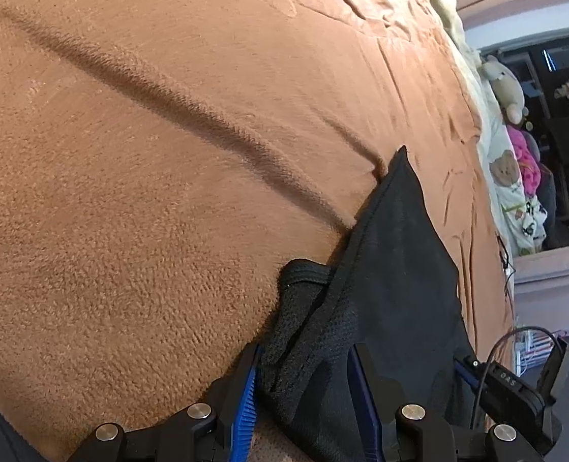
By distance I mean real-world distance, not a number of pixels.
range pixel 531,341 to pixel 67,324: 1.98 m.
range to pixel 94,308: 0.07 m.
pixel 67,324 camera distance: 0.07 m.
